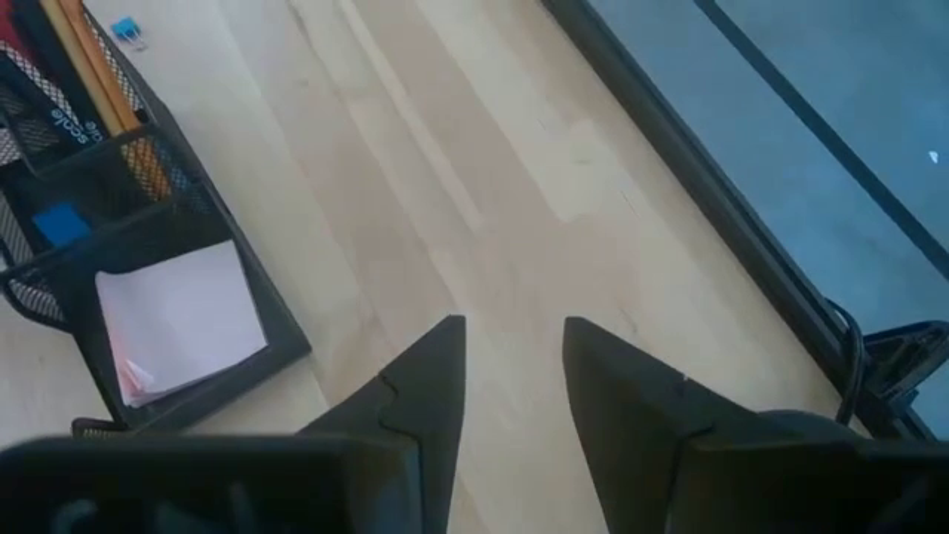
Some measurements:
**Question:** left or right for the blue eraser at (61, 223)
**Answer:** left

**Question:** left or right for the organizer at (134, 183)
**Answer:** left

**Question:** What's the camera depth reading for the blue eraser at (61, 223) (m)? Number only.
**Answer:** 0.269

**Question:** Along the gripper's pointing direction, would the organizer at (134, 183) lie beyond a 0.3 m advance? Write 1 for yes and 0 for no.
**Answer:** 0

